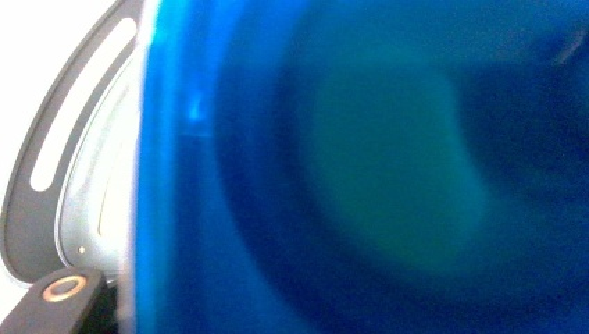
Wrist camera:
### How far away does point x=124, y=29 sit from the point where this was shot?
About 19 centimeters from the camera.

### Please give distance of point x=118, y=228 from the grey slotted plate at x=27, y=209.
Looks like 5 centimeters.

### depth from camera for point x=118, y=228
Looks like 18 centimeters.

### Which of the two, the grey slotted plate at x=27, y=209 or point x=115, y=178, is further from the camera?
It's point x=115, y=178.

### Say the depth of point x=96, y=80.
Its depth is about 19 centimeters.

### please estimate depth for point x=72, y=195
Around 18 centimeters.

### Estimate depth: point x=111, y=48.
19 centimeters.

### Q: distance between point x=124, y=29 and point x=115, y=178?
roughly 9 centimeters

